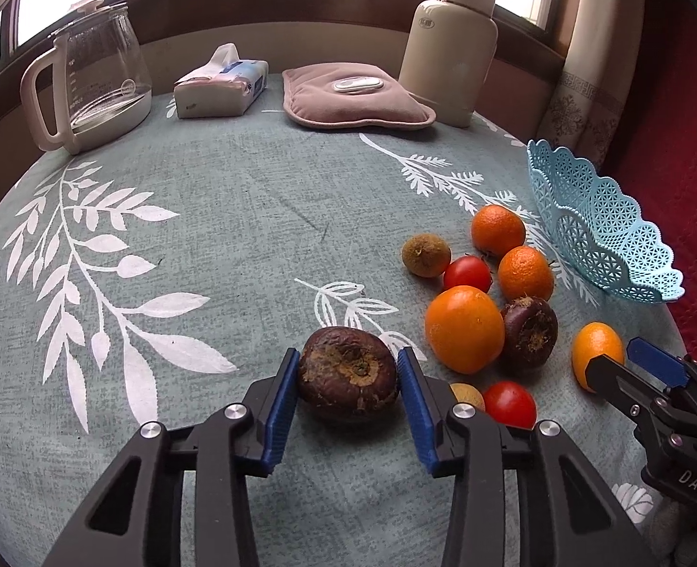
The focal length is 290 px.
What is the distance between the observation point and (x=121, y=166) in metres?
0.206

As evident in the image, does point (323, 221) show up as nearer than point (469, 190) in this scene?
Yes

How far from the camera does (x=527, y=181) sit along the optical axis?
0.927ft

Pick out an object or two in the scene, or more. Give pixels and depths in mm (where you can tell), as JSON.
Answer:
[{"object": "glass kettle", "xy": [95, 80]}, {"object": "cream thermos", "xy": [453, 46], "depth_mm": 272}, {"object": "tissue pack", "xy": [221, 87], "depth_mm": 257}, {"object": "dark brown wrinkled fruit", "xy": [348, 378], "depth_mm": 105}]

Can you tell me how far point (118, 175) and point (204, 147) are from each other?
90mm

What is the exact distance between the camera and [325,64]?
0.340m

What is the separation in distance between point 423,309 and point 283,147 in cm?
18.7

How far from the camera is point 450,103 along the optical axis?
336 mm

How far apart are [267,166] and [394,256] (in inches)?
5.09

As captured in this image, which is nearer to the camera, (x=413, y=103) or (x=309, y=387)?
(x=309, y=387)

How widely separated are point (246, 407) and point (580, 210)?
0.377 metres

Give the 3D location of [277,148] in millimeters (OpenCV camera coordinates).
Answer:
(-64, -120, 238)

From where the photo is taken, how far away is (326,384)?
103 millimetres

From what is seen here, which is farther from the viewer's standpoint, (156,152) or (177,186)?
(156,152)

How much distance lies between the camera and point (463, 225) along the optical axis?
20.8 centimetres

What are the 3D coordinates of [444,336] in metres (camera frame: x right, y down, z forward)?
(0.042, 0.023, 0.124)

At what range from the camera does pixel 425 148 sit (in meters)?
0.281

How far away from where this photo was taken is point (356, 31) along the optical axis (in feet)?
1.416
